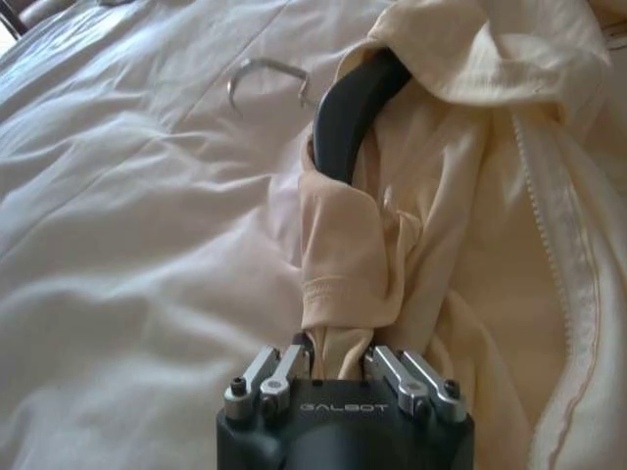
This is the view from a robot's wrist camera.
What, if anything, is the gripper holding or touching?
Part of a beige garment

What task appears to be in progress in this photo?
Handling a jacket with a clothes hanger

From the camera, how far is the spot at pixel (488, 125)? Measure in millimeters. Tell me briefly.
Roughly 235 millimetres.

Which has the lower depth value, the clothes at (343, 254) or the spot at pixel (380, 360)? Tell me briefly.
The spot at pixel (380, 360) is closer to the camera.

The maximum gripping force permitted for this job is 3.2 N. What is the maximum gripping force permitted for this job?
The maximum permitted gripping force is 3.2 N.

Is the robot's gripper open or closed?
The gripper is closed on the material between its fingers.

